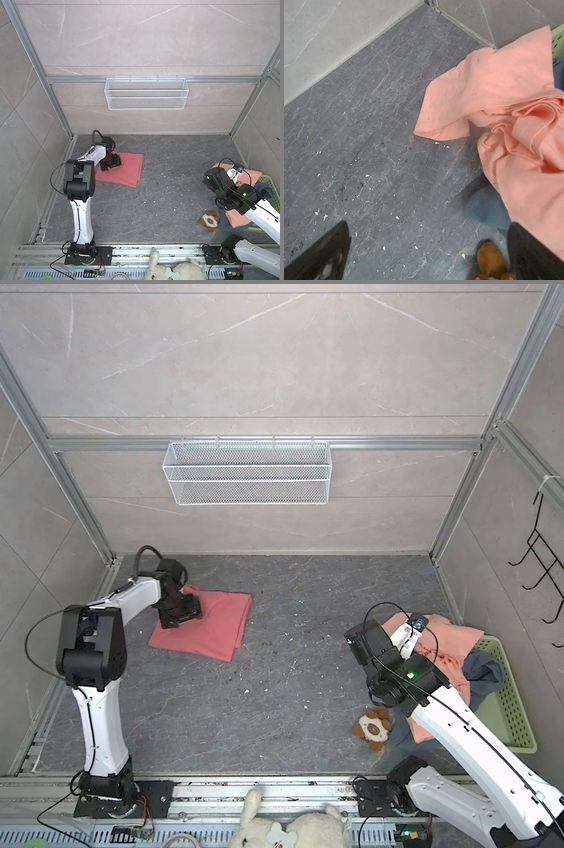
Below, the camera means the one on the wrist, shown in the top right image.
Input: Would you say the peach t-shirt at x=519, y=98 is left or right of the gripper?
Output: right
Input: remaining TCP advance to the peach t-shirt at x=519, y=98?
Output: roughly 15.0 centimeters
